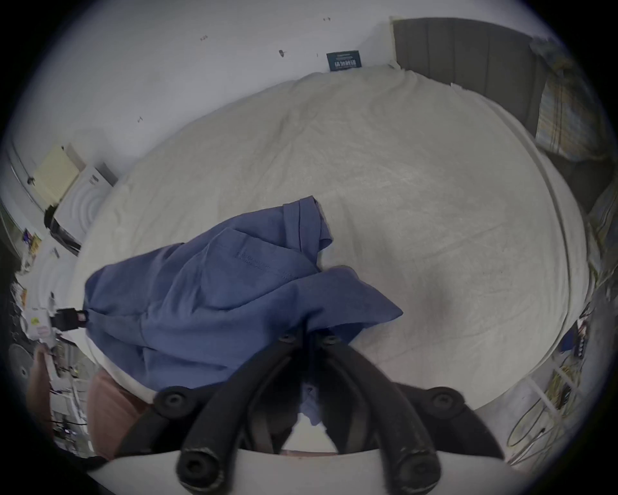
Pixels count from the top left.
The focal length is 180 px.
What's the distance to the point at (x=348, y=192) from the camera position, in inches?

Somewhere near 7.4in.

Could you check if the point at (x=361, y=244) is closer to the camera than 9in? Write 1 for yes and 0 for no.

1

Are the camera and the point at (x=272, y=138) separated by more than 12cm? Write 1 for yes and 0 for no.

1

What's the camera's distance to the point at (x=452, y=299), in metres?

That's 0.119m.

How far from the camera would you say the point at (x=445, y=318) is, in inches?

The depth is 4.5in.

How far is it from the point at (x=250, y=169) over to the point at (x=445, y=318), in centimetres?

Roughly 29.8cm.

